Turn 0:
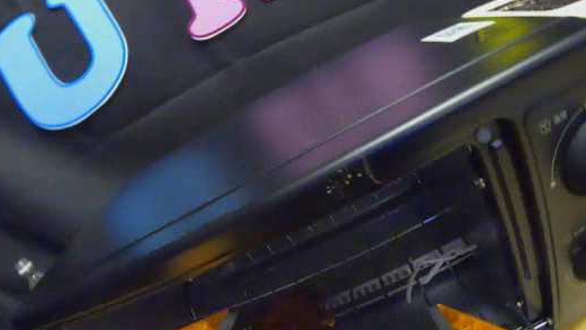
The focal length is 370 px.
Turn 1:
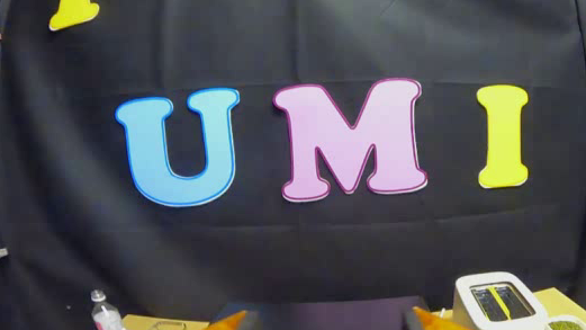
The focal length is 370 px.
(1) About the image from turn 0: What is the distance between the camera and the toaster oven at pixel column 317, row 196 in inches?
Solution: 3.9 inches
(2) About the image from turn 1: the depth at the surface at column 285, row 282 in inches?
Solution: 34.9 inches
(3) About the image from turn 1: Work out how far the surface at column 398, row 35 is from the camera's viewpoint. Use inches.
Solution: 33.4 inches
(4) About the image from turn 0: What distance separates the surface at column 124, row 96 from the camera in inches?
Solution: 24.8 inches
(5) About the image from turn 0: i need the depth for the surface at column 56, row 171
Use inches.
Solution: 25.5 inches
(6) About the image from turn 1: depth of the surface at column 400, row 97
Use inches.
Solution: 33.8 inches
